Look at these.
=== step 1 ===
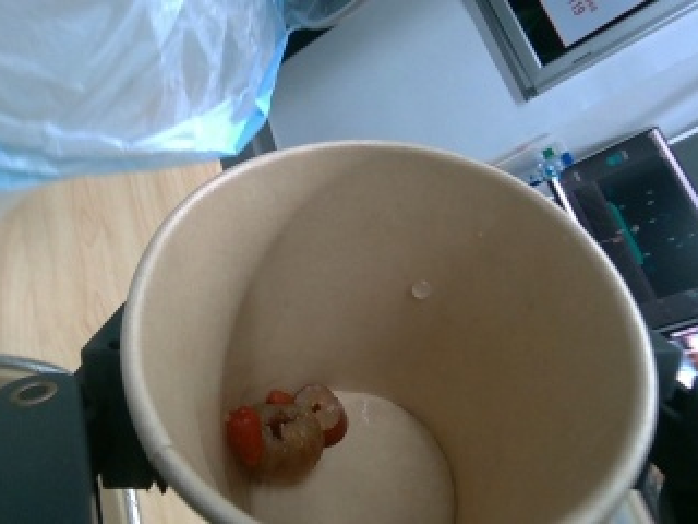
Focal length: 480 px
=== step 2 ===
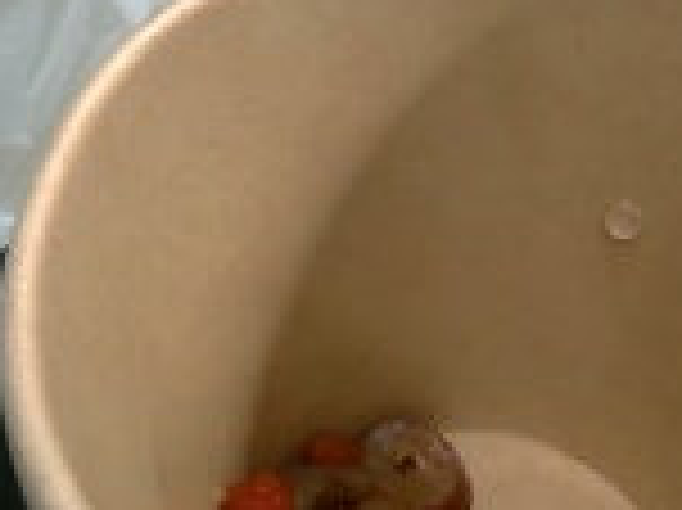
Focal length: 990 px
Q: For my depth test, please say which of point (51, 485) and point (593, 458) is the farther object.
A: point (593, 458)
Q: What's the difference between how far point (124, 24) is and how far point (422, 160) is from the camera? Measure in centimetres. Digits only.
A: 4.6
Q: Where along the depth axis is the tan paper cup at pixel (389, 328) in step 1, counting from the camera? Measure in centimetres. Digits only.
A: 13.4
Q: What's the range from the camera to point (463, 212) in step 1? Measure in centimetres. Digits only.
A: 10.1
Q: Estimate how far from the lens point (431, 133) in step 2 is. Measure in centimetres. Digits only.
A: 11.2
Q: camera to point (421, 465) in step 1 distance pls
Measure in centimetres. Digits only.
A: 13.2
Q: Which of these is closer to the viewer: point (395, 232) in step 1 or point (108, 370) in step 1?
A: point (108, 370) in step 1
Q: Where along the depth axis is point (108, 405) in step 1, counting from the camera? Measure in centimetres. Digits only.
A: 7.0
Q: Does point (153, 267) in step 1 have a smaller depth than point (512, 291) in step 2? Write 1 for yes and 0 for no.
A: 1
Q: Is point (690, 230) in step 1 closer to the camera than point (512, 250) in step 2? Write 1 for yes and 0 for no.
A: 0
